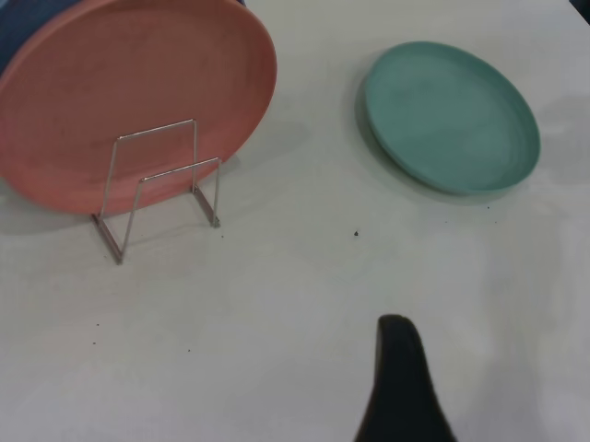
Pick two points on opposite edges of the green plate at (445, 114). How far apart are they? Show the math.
Real size ≈ 19.0 cm
Opposite edges: (385, 53), (515, 183)
Size in the image = √((515 − 385)² + (183 − 53)²) = 184 px
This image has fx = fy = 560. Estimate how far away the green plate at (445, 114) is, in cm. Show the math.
Distance = focal length × real size / size in the image = 560 × 19.0 / 184 = 57.8 cm
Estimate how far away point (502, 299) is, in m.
0.517
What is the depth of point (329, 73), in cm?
59.4
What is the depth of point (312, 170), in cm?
52.8
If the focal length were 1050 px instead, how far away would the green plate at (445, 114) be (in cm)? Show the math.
Distance = focal length × real size / size in the image = 1050 × 19.0 / 184 = 108.4 cm
